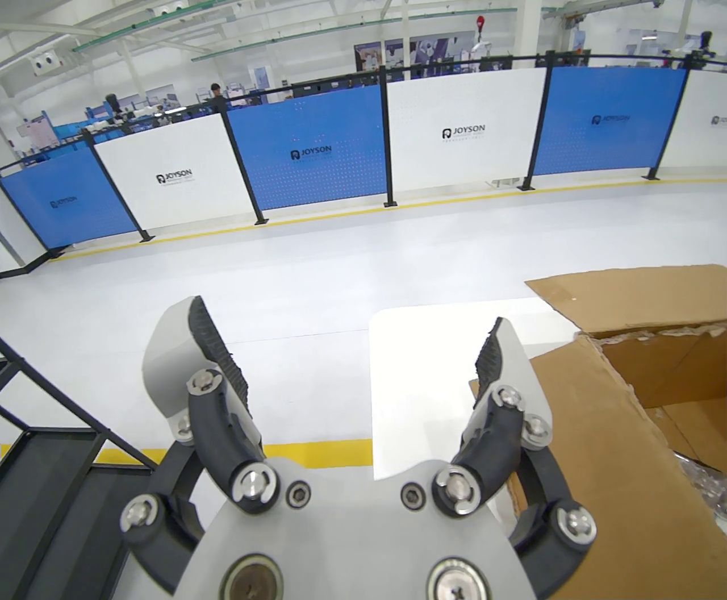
[INFO] the spot at (241,41) range from camera: 4.26 meters
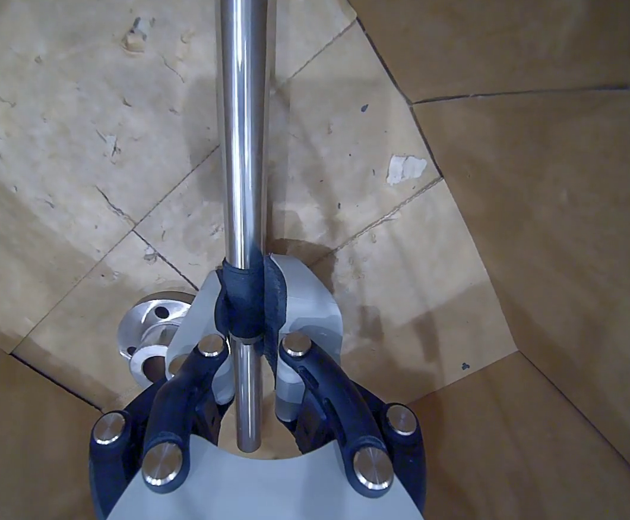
[INFO] the spot at (555,455) range from camera: 0.12 meters
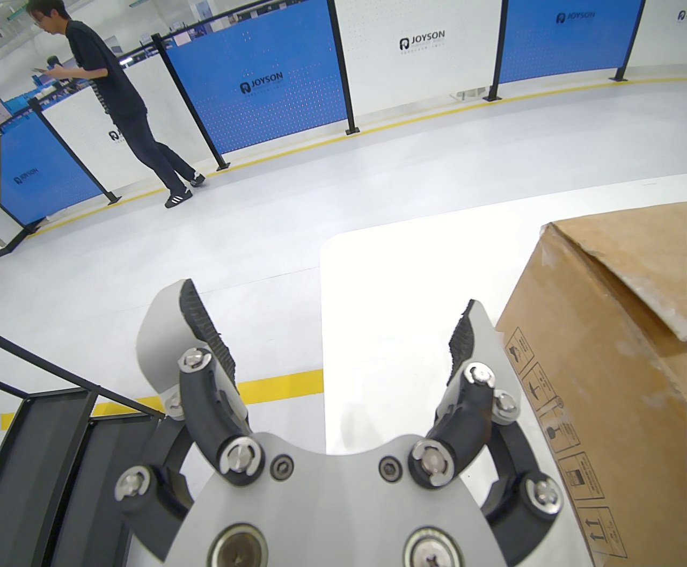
[INFO] the box seen at (591,350) range from camera: 0.16 meters
